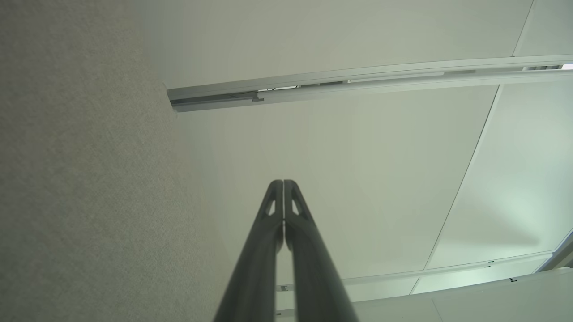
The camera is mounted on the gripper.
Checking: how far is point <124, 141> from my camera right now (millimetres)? 215 millimetres
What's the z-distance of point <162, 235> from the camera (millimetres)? 266 millimetres
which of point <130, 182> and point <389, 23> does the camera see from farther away Point <389, 23>
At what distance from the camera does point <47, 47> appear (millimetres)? 142 millimetres
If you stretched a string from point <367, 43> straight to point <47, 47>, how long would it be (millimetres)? 632 millimetres
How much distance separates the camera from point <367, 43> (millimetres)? 579 millimetres
